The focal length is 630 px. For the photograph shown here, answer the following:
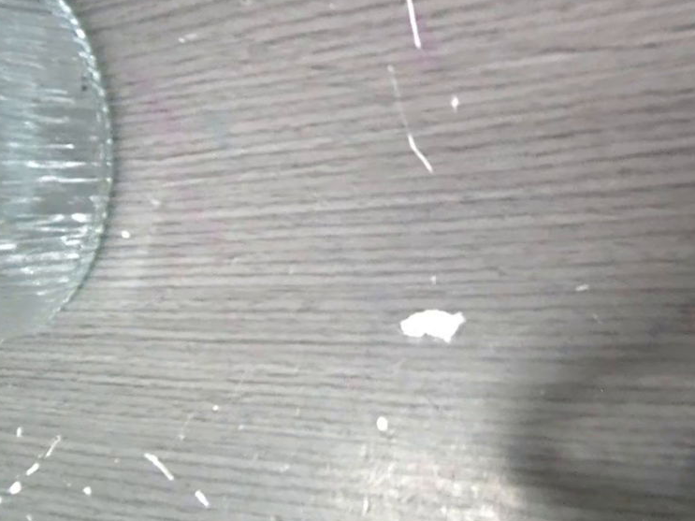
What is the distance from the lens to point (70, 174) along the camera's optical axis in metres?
0.16

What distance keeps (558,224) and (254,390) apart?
0.07m

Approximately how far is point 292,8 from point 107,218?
0.07 meters

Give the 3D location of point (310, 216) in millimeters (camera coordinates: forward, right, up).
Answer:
(133, -6, 8)

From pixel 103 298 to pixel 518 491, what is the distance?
10.6cm

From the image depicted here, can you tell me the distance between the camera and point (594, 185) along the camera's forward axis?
9.8 centimetres

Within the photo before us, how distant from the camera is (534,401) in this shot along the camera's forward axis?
109mm

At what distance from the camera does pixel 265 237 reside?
0.14m

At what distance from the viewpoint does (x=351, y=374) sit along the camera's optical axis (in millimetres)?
131

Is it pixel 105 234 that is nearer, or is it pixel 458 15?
pixel 458 15

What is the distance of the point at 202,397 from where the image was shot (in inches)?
6.08

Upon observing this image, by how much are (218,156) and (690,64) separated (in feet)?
0.32

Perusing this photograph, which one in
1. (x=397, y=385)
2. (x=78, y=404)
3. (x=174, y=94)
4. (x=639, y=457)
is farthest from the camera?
(x=78, y=404)

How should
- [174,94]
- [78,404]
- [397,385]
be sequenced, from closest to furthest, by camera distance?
[397,385], [174,94], [78,404]

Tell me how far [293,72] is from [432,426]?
0.07m

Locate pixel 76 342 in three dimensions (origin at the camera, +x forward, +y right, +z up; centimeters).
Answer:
(17.6, -6.1, -1.8)

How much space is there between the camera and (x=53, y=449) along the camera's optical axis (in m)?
0.18

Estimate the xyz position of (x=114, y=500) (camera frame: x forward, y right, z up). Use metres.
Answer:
(0.174, -0.051, -0.053)

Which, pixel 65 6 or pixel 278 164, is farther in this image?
pixel 65 6

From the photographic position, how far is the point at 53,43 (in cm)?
15.6

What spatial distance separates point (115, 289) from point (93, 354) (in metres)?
0.02

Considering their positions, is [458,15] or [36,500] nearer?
[458,15]

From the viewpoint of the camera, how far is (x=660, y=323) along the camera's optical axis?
0.09 m
